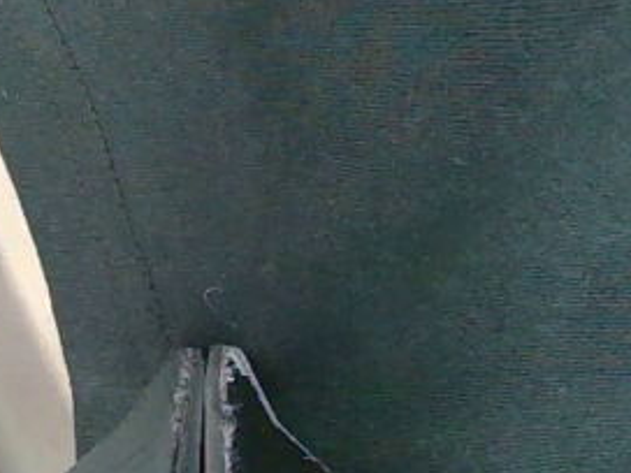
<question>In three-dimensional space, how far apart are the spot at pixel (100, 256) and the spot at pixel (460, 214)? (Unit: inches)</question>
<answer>2.5</answer>
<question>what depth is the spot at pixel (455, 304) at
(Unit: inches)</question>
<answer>5.1</answer>
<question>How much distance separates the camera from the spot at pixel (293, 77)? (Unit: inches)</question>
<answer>5.1</answer>
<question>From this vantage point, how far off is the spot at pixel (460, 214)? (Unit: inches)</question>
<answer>5.0</answer>
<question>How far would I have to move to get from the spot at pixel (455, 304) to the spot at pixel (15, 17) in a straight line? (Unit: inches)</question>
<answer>3.3</answer>
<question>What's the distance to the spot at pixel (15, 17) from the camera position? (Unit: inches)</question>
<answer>5.6</answer>
